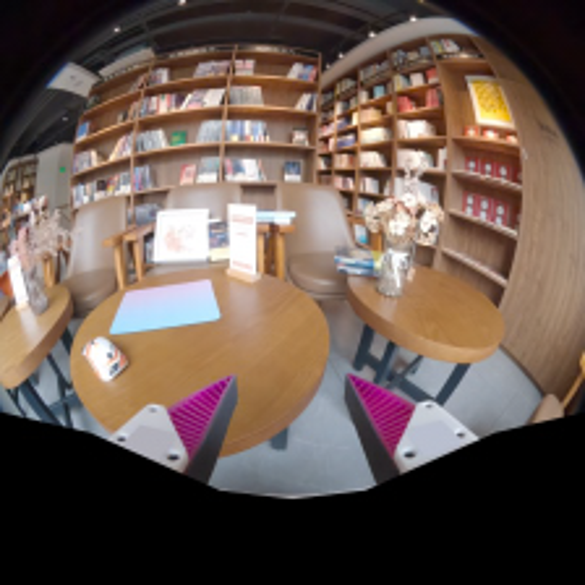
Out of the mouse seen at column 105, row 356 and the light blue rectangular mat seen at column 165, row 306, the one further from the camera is the light blue rectangular mat.
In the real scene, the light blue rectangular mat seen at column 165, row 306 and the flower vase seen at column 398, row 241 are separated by 58 centimetres, point to point.
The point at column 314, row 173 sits 195 centimetres from the camera.
